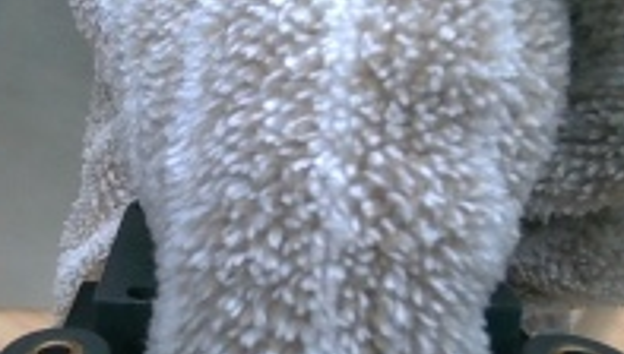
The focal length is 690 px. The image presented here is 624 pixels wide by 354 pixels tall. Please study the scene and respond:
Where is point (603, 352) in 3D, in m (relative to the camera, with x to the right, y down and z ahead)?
(0.032, 0.019, 0.079)

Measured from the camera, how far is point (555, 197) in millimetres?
88

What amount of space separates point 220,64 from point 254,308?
2.4 cm

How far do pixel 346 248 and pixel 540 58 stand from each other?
1.10 inches

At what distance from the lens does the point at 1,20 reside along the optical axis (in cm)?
36.7

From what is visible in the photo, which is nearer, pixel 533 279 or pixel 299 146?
pixel 299 146

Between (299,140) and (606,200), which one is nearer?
(299,140)

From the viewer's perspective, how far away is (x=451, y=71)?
0.07 metres

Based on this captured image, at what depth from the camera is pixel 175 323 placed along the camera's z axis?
6.9cm

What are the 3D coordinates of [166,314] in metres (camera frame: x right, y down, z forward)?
(-0.015, 0.014, 0.070)

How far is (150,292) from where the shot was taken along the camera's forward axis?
7.8 cm

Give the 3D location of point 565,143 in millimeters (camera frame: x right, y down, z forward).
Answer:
(29, -4, 84)

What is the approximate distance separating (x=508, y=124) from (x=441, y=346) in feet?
0.07

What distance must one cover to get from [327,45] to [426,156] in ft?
0.05

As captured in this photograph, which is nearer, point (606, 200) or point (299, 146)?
point (299, 146)

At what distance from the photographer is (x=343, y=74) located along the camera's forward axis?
6.7 centimetres

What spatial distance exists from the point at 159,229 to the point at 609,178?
0.05 m

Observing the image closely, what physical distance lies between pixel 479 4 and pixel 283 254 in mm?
31

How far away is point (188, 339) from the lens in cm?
6.7

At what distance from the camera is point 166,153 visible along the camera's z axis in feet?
0.23

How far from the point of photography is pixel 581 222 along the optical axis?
0.310 feet
